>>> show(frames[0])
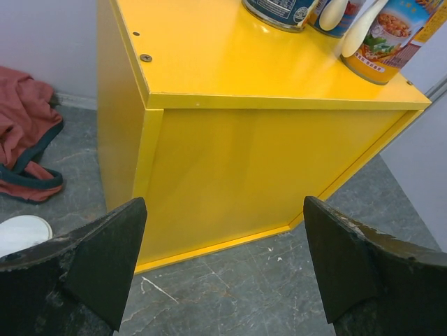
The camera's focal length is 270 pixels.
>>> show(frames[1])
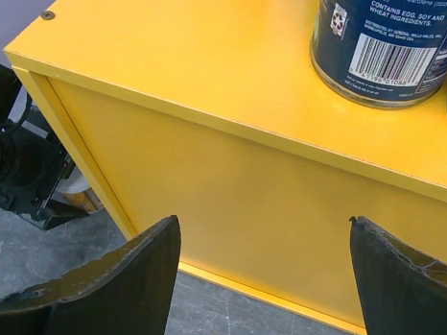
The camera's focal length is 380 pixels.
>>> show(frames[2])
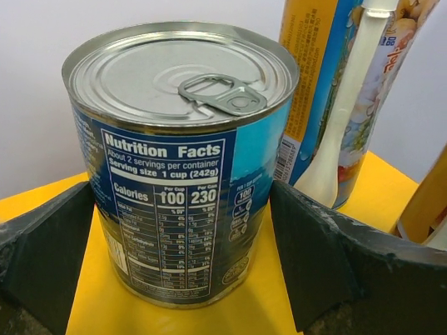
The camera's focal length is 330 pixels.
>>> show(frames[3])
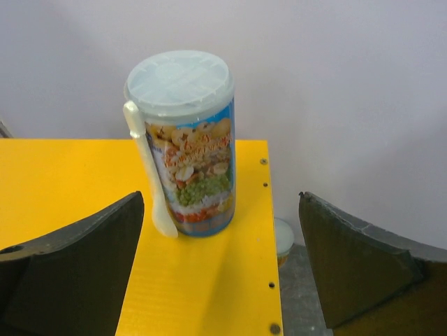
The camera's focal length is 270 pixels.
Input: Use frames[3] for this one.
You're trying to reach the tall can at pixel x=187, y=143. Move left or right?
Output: left
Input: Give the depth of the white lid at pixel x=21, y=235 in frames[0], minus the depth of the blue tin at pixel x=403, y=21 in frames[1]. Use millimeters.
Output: 170 millimeters
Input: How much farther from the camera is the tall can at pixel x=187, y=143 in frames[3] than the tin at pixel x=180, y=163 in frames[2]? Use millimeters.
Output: 67 millimeters
